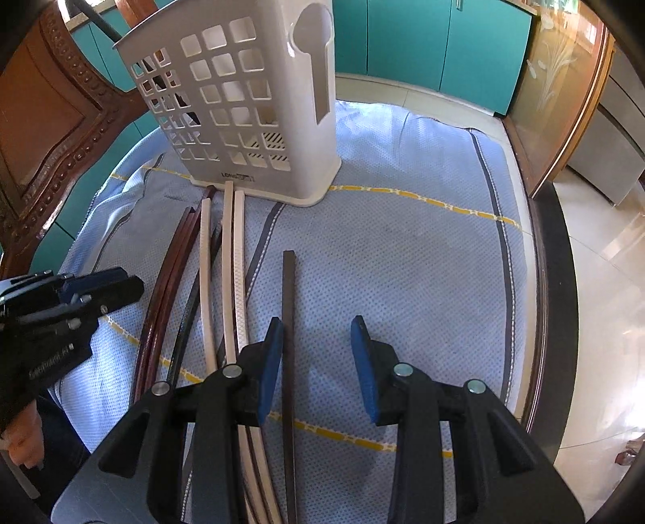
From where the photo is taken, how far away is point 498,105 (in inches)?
35.11

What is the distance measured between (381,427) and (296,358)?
57mm

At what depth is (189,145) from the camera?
0.505 feet

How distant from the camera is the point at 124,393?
0.111 m

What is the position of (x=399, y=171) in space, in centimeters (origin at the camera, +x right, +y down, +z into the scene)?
(6.2, -7.1, 17.7)

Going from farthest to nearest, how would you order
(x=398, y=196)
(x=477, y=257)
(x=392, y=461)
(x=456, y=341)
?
(x=398, y=196) → (x=477, y=257) → (x=456, y=341) → (x=392, y=461)

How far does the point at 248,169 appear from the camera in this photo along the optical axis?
15.9 cm

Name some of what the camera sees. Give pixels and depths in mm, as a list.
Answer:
- white holder (250,117): 117 mm
- blue cloth (403,258): 144 mm
- lone dark chopstick (289,305): 137 mm

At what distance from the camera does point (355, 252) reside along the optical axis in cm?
14.9

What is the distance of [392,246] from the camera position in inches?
5.84

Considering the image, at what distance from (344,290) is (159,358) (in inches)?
4.94

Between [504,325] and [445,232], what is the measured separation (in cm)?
7.3

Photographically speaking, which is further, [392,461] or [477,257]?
[477,257]

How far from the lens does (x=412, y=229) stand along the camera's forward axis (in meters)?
0.153

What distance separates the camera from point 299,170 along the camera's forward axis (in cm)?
14.6

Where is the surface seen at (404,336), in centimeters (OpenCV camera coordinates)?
(4.5, 3.9, 12.2)

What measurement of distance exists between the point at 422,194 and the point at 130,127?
760mm

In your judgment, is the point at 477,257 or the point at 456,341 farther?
the point at 477,257
